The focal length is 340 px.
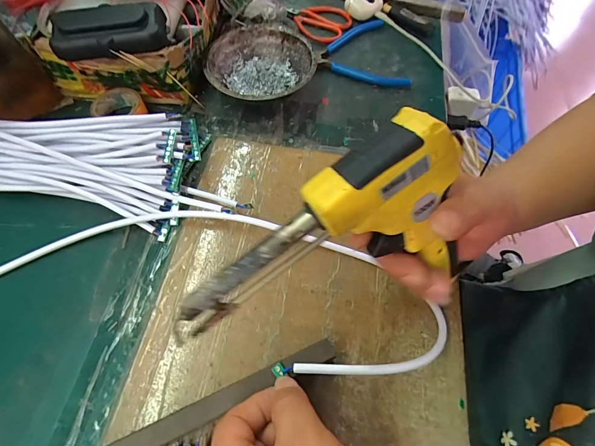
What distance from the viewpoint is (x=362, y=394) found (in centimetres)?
27.3

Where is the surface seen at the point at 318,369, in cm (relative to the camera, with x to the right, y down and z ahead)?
(1.5, 10.0, 24.4)

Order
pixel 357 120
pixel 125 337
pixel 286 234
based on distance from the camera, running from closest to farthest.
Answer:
pixel 286 234 → pixel 125 337 → pixel 357 120

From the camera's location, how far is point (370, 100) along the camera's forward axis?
1.351 ft

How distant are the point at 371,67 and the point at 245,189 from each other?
247 millimetres

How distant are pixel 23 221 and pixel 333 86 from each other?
1.192ft

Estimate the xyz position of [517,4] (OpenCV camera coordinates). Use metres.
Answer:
(0.783, -0.780, 1.150)

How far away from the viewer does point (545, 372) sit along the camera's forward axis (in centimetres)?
23.1

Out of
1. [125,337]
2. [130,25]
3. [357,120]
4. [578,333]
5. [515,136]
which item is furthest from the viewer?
[515,136]

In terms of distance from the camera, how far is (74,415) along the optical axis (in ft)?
0.885

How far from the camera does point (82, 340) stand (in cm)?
29.3

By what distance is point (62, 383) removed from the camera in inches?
11.00

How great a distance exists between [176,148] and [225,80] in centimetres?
12.9

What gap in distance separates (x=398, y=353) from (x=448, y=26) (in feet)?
1.563

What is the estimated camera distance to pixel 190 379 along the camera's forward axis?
276 millimetres

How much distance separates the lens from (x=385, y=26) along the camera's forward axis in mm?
469

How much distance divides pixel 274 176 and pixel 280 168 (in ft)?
0.043

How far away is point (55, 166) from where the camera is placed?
1.087 ft

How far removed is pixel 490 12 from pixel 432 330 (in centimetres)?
137.1

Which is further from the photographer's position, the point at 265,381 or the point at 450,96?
the point at 450,96

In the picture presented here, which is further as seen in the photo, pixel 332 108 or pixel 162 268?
pixel 332 108

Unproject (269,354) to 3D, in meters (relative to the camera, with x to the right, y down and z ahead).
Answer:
(-0.022, 0.104, 0.284)

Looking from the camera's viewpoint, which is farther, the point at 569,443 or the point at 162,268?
the point at 162,268
